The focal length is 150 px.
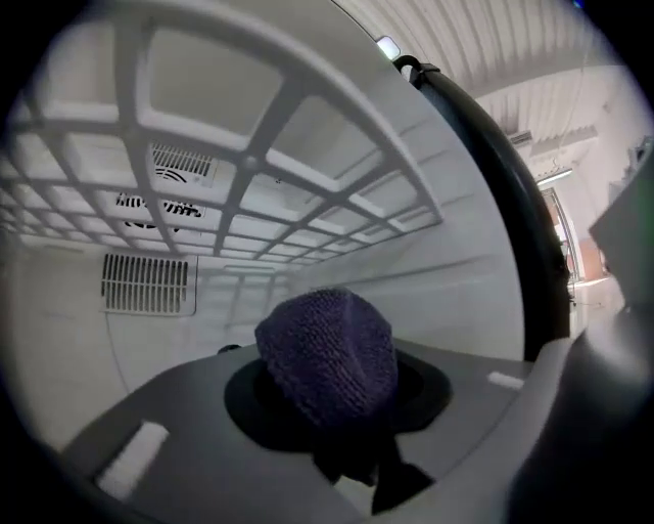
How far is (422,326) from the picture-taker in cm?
8.0

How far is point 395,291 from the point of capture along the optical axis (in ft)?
0.305

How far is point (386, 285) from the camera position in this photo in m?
0.097

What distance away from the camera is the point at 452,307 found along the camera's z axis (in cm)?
7.0

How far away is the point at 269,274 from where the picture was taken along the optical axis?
15.5 centimetres

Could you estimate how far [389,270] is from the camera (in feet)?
0.318

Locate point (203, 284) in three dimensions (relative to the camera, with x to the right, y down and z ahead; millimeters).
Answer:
(-111, 21, 113)

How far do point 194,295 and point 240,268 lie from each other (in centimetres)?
4.8

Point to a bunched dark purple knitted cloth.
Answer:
(327, 353)

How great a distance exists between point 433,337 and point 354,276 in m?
0.073

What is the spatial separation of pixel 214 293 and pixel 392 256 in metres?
0.149

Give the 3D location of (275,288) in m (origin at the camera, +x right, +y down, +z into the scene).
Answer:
(-0.058, 0.030, 0.156)

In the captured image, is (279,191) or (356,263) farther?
(279,191)

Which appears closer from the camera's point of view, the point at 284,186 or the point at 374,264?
the point at 374,264

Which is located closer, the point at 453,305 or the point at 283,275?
the point at 453,305

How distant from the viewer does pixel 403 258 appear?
0.302 feet

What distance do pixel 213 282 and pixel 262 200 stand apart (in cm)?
10.4

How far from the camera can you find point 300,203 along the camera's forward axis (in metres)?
0.166
